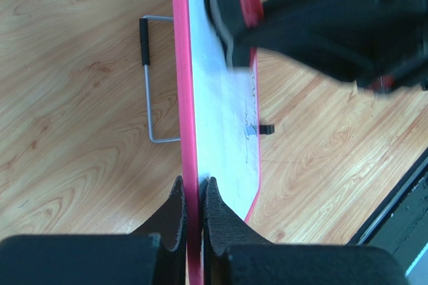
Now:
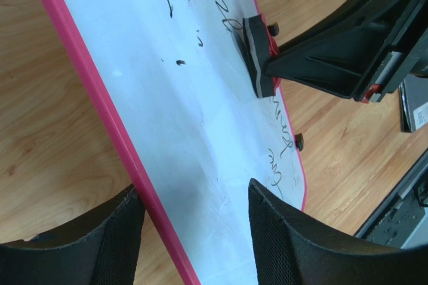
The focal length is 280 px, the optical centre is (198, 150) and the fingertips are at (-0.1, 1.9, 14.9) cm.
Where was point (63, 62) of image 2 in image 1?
[66, 54]
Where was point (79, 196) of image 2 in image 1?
[91, 164]
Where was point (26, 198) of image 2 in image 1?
[48, 167]
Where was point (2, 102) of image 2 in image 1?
[22, 89]
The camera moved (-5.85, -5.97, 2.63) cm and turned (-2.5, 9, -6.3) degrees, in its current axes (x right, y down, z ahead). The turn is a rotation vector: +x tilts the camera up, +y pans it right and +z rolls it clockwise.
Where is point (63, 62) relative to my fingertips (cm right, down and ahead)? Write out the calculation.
In image 1: (66, 54)
Lens distortion: small
Corrected for the turn = (66, 54) rotated by (2.5, -9, 6.3) degrees = (18, 12)
Disparity in y = 12 − 62 = -50 px
Pixels from centre = 12 − 150 = -138 px
Depth = (focal length × move down − pixels from centre × move ahead) ÷ disparity = (280 × (-5.97) − (-138) × 2.63) ÷ (-50) = (-1671.6 − (-362.94)) ÷ (-50) = -1308.66 ÷ (-50) = 26.2 cm
Right of the camera = (x − centre x) × depth ÷ focal length = (63 − 198) × 26.2 ÷ 280 = -12.6 cm
Down from the camera = (y − centre y) × depth ÷ focal length = (62 − 150) × 26.2 ÷ 280 = -8.2 cm
From the fingertips = (right, down, depth) − fingertips = (-12.6, -8.2, 26.2) − (-0.1, 1.9, 14.9) = (-12.5, -10.1, 11.3) cm
Is that point where the fingertips would close? no
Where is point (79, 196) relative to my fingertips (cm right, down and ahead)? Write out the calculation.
In image 1: (91, 164)
Lens distortion: small
Corrected for the turn = (91, 164) rotated by (2.5, -9, 6.3) degrees = (37, 137)
Disparity in y = 137 − 196 = -59 px
Pixels from centre = 137 − 150 = -13 px
Depth = (focal length × move down − pixels from centre × move ahead) ÷ disparity = (280 × (-5.97) − (-13) × 2.63) ÷ (-59) = (-1671.6 − (-34.19)) ÷ (-59) = -1637.41 ÷ (-59) = 27.8 cm
Right of the camera = (x − centre x) × depth ÷ focal length = (79 − 198) × 27.8 ÷ 280 = -11.8 cm
Down from the camera = (y − centre y) × depth ÷ focal length = (196 − 150) × 27.8 ÷ 280 = 4.6 cm
From the fingertips = (right, down, depth) − fingertips = (-11.8, 4.6, 27.8) − (-0.1, 1.9, 14.9) = (-11.7, 2.7, 12.9) cm
Is that point where the fingertips would close? no
